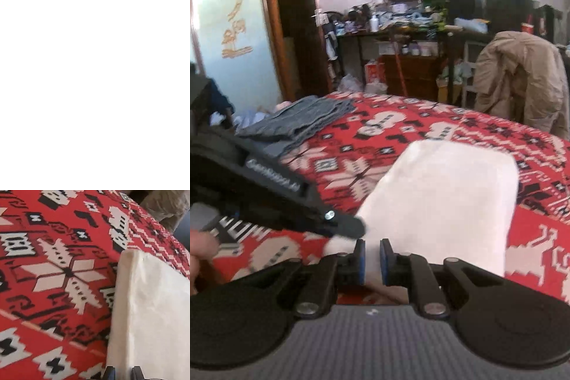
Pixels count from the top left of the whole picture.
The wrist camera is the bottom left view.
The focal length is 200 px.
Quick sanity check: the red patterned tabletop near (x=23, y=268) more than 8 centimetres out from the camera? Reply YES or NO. YES
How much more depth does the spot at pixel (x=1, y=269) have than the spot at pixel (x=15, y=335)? About 2.2 centimetres
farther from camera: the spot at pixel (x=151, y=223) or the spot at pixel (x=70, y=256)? The spot at pixel (x=151, y=223)
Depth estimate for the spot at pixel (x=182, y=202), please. About 91.0 centimetres
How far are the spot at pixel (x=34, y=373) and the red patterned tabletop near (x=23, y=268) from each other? About 9.7 centimetres
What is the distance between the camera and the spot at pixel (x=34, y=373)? About 13.7 centimetres
